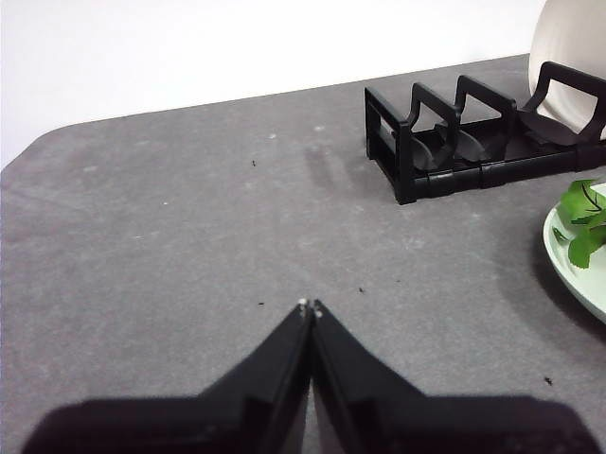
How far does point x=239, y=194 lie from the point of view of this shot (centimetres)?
I'd say 45.0 cm.
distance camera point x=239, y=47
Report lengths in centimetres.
It's about 70.0 cm away.
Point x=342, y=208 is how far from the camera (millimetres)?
Roughly 404 mm from the viewpoint.
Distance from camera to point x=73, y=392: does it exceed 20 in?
no
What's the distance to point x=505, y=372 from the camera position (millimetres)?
I'd estimate 242 mm.
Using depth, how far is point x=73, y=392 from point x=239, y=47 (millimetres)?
About 587 mm, straight-line.
